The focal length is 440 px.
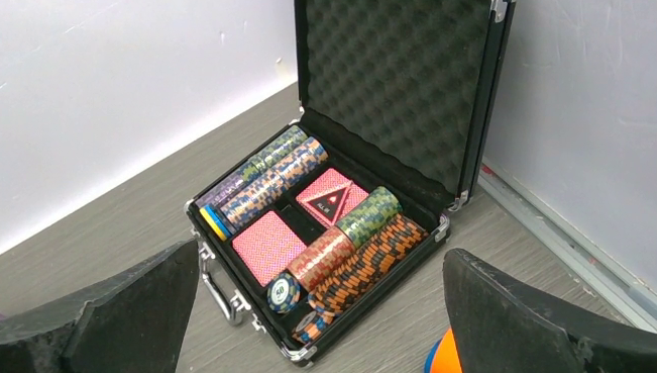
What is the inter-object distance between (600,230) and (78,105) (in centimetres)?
73.0

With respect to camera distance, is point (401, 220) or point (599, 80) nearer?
point (599, 80)

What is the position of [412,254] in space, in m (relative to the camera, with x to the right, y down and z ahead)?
(0.082, 0.066, 0.424)

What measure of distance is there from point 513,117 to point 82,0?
1.934ft

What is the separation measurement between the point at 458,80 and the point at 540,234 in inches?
6.89

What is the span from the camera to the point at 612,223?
393 millimetres

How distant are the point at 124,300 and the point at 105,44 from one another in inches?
26.45

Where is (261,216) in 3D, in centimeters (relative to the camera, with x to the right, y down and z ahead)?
(-8.4, 3.8, 54.9)

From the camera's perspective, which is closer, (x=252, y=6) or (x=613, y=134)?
(x=613, y=134)

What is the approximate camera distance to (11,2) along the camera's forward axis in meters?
0.586

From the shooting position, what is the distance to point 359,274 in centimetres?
42.3

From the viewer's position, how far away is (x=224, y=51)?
2.395 feet

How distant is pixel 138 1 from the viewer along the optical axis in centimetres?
64.2

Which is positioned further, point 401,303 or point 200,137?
point 200,137

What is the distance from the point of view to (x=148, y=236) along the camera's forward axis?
63.9cm

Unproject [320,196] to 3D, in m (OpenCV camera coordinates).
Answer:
(-0.010, 0.013, 0.544)

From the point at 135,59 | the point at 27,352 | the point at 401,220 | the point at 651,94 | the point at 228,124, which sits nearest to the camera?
the point at 27,352

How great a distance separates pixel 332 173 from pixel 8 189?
55.8cm

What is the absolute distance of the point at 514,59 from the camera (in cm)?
40.5

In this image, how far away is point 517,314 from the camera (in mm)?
92

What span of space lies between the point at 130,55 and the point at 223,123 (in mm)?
179

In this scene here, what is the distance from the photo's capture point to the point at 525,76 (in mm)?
403

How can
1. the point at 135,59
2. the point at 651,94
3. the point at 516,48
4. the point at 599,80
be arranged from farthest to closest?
the point at 135,59 → the point at 516,48 → the point at 599,80 → the point at 651,94
